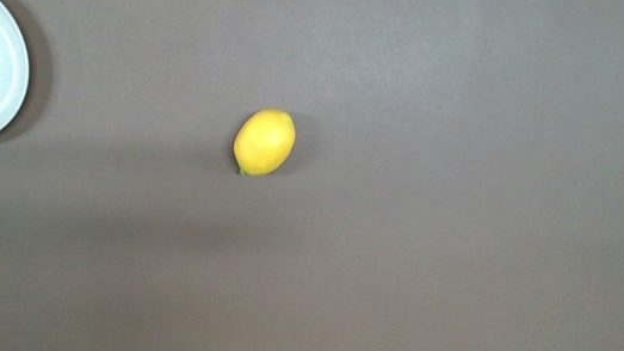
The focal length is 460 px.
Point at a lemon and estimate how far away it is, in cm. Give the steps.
Position in the image: (265, 139)
Edges: (264, 109), (264, 173)
Size in the image = 173 − 109 = 64 px
Real size ≈ 7.5 cm
Distance = focal length × real size ÷ size in the image = 460 × 7.5 ÷ 64 = 53.9 cm
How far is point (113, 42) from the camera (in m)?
0.557
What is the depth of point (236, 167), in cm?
58.2
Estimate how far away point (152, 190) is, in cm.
59.0
